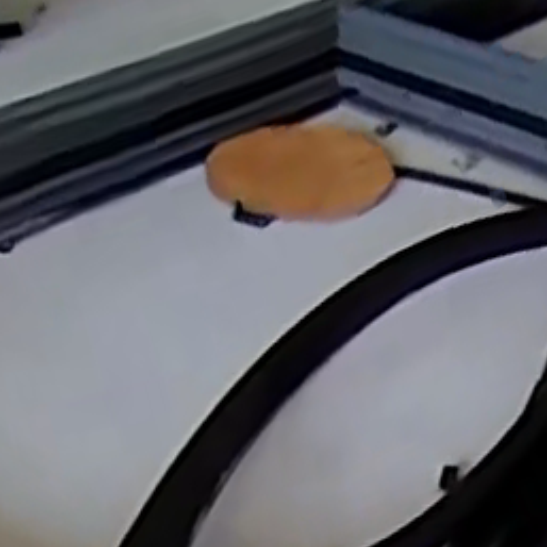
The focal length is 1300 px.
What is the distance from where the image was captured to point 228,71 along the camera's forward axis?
1113mm

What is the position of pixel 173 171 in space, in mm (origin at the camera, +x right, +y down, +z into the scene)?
(-82, -84, 1087)

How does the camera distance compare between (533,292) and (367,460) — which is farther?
(533,292)

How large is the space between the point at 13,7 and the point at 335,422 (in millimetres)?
815

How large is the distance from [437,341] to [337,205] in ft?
0.77

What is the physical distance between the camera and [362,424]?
0.77 m

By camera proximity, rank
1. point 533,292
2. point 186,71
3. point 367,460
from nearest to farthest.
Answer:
point 367,460 → point 533,292 → point 186,71

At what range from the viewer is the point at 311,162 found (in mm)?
1084

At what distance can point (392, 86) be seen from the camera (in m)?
1.12

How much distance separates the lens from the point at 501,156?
1.07 meters

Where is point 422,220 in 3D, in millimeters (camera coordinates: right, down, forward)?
(124, -44, 1080)

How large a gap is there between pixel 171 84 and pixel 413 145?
20.8 cm

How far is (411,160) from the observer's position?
1.08m

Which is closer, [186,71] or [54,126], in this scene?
[54,126]

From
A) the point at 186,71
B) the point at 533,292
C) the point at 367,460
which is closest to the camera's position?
the point at 367,460

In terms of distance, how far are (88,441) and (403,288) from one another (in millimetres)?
253

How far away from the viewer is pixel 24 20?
1422 mm

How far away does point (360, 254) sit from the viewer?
107.5cm

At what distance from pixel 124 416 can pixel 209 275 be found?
144 mm

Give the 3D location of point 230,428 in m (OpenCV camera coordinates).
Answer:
(-0.024, 0.090, 0.745)

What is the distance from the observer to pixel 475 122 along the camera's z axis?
1.09 meters

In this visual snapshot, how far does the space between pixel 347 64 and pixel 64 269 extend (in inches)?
12.61
